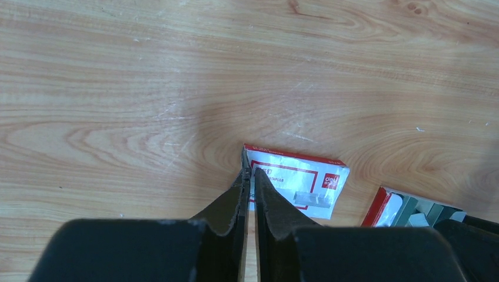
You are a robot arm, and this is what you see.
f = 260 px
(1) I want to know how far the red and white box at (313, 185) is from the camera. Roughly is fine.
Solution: Roughly 16 cm.
